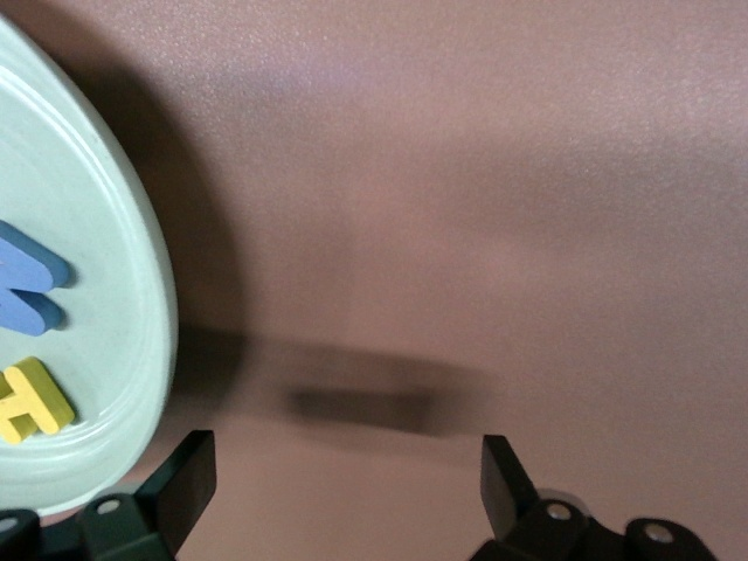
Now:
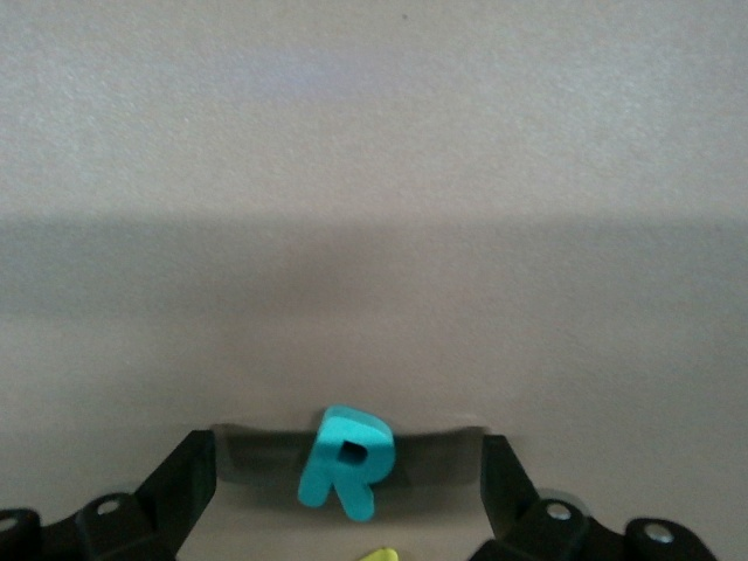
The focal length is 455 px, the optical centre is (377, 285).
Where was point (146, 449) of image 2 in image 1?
out of view
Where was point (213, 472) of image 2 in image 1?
on the gripper
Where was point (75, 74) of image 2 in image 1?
out of view
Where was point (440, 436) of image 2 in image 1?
out of view
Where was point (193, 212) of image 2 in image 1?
out of view
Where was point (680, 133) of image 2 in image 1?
out of view
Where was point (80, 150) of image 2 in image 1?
out of view
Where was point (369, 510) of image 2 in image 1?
out of view
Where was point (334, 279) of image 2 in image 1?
out of view
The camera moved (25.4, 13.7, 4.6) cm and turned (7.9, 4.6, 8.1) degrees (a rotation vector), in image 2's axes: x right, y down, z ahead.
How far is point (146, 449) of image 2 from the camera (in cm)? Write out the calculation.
Match in image 1: out of view, so can't triangulate
Depth by eye ~ 14.8 cm
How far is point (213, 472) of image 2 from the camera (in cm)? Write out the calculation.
Match in image 1: it moves with the camera, so can't triangulate
Depth by eye ~ 14.9 cm
